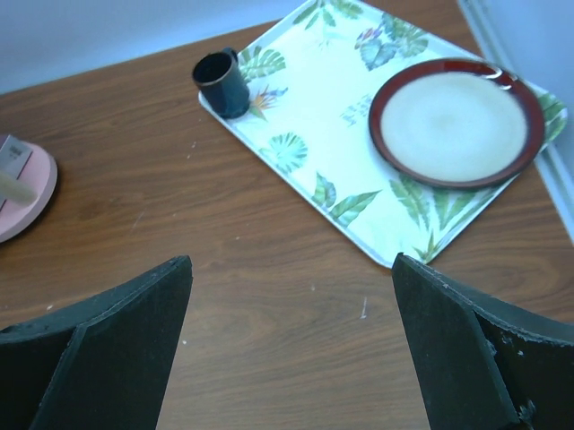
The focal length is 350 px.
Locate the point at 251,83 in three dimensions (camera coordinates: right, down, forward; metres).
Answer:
(-0.068, -0.218, 0.561)

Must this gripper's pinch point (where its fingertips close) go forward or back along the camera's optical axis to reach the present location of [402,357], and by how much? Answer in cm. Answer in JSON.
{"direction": "forward", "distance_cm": 20.5}

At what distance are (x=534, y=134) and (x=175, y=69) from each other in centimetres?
56.7

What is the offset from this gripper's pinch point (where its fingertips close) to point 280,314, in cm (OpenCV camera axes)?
(-1.4, 8.9, 25.1)

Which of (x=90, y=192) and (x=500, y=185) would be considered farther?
(x=90, y=192)

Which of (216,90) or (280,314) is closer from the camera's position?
(280,314)

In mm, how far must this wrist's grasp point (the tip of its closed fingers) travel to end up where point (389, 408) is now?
267

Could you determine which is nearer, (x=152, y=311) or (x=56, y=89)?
(x=152, y=311)

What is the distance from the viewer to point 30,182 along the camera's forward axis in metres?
0.542

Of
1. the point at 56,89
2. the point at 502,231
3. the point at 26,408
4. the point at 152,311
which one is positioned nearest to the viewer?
the point at 26,408

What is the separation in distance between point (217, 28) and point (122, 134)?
271 mm

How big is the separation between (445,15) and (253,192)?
412mm

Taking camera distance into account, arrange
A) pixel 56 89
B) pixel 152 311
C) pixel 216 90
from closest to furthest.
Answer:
1. pixel 152 311
2. pixel 216 90
3. pixel 56 89

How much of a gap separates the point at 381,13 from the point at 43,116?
0.633 meters

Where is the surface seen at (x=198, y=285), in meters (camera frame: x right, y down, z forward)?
(-0.118, 0.080, 0.437)

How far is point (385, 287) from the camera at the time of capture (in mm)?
388

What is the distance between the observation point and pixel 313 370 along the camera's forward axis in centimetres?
36.8

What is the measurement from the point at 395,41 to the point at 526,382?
1.871 ft

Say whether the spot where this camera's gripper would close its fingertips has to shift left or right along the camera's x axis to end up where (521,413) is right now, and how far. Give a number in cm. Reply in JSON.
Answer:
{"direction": "right", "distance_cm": 4.5}

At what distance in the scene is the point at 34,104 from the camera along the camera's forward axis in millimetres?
678

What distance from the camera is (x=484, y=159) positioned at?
16.18 inches

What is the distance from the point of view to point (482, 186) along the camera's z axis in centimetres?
39.1

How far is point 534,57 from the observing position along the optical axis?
47.9cm

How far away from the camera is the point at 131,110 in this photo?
608 mm

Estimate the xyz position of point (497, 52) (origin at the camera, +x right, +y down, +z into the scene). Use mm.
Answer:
(301, -249, 516)

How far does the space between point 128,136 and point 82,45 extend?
25.8 centimetres

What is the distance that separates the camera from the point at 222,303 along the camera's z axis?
0.421m
